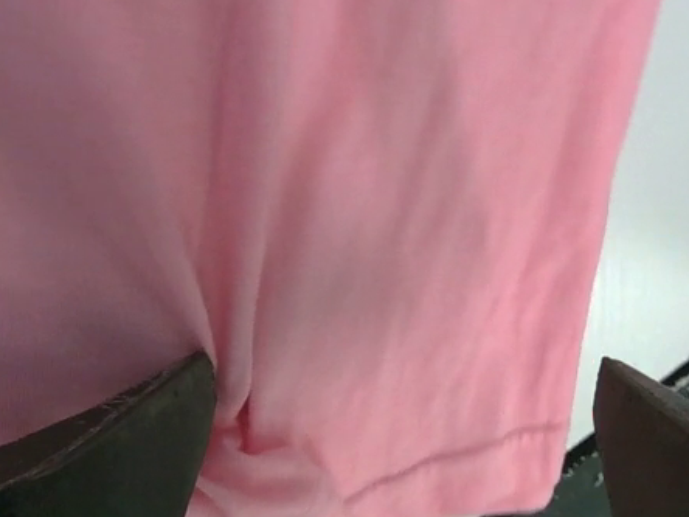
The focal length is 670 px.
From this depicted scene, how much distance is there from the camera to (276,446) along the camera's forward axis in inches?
6.53

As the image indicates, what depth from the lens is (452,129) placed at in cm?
16.5

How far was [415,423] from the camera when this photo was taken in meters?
0.192

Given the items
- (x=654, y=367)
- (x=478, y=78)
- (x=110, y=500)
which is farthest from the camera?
(x=654, y=367)

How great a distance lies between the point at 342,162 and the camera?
14.9cm

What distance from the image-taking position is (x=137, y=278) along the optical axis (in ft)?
0.455

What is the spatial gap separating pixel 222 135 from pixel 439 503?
14.3 cm

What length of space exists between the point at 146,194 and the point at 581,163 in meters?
0.125

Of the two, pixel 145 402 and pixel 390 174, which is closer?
pixel 145 402

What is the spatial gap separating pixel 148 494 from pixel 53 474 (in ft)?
0.107

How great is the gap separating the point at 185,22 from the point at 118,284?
5.2 cm

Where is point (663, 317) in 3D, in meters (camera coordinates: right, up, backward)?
(0.133, -0.024, -0.267)

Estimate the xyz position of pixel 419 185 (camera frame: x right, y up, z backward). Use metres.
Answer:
(0.018, 0.017, -0.161)

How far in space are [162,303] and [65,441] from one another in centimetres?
5.0

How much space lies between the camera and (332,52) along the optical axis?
14.5 cm

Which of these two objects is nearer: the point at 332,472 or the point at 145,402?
the point at 145,402

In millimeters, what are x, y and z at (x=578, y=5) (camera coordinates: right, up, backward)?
(63, 68, -177)

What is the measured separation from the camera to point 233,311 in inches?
5.83

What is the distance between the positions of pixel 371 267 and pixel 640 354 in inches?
6.38

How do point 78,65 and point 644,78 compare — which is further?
point 644,78

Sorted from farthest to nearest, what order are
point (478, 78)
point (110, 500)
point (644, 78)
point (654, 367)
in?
point (654, 367)
point (644, 78)
point (478, 78)
point (110, 500)

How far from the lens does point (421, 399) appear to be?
0.188 m

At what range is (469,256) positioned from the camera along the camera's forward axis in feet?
0.590
